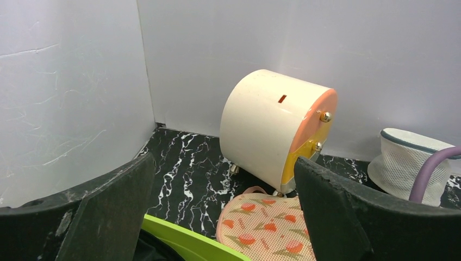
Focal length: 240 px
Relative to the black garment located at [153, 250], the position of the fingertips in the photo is higher.
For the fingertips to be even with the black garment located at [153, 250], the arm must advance 17 millimetres.
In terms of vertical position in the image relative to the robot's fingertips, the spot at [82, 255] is further down.
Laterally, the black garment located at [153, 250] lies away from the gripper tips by 119 millimetres to the left.
